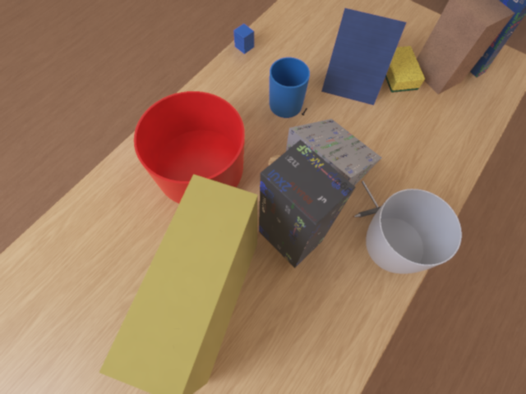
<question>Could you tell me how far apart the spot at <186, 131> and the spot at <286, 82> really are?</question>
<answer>around 213 mm</answer>
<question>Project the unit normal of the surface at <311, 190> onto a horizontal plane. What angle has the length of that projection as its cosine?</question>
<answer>around 90°</answer>
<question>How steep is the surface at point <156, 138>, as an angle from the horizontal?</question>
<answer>around 87°</answer>
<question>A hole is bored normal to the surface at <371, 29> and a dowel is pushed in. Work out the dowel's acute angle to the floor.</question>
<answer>around 27°</answer>
